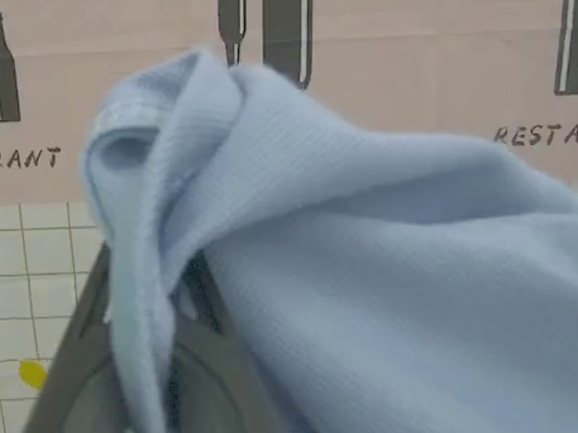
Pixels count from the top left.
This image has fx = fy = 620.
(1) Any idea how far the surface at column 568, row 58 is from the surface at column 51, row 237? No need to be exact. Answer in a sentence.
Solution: A string stretched from the surface at column 568, row 58 to the surface at column 51, row 237 would measure 52cm.
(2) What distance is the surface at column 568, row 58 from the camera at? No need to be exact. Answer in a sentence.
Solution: In this image, the depth of the surface at column 568, row 58 is roughly 64cm.
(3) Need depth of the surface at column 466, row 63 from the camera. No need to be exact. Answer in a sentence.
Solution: Measured from the camera, the surface at column 466, row 63 is 62cm away.
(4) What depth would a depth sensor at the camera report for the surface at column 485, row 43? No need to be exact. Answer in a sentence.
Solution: In this image, the depth of the surface at column 485, row 43 is roughly 62cm.
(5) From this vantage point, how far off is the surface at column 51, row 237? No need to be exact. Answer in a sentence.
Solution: In camera coordinates, the surface at column 51, row 237 has a depth of 58cm.
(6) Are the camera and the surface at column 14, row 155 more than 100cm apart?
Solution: No
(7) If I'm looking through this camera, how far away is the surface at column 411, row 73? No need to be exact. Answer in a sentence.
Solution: The distance between the camera and the surface at column 411, row 73 comes out to 61cm.
